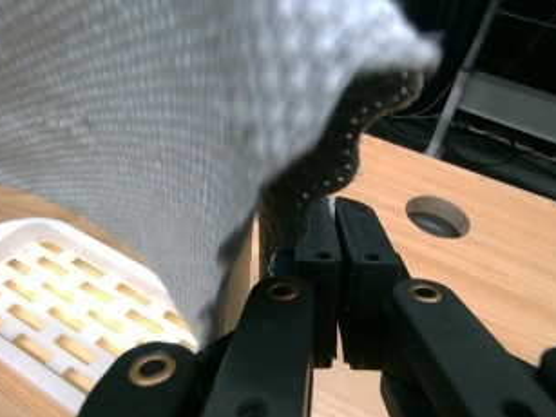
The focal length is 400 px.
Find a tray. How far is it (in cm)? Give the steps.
Pixel: (51, 300)
Edges: (20, 373), (109, 248)
Size in the image = √((109 - 20)² + (373 - 248)²) = 153 px
Real size ≈ 6.9 cm
Distance = focal length · real size / size in the image = 400 · 6.9 / 153 = 18.0 cm
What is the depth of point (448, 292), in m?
0.072
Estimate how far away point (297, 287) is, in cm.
7.3
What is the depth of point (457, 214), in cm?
30.6
